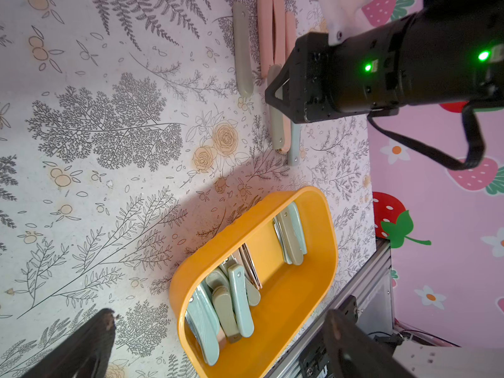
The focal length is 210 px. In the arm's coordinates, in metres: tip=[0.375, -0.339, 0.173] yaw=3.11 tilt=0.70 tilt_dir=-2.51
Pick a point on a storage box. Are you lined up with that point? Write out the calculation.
Storage box: pixel (296, 286)
Where the gripper would land, going straight down: (142, 238)
Error right in the picture: about 0.222 m
Error up in the picture: about -0.096 m
Picture right, in the arm's axes = (cos(yaw), sin(yaw)) = (cos(3.11), sin(3.11)) = (-1.000, 0.032)
Picture up, in the arm's axes = (-sin(yaw), cos(yaw)) = (-0.032, -1.000)
Move = error right * picture right + error up * picture up = 0.222 * (-1.000, 0.032) + (-0.096) * (-0.032, -1.000) = (-0.219, 0.103) m
Target = tip + move = (0.375, -0.339) + (-0.219, 0.103) = (0.156, -0.236) m
Length of the move = sqrt((-0.219)^2 + 0.103^2) = 0.242 m
Lined up (within 0.02 m)? 0.242 >= 0.02, so no
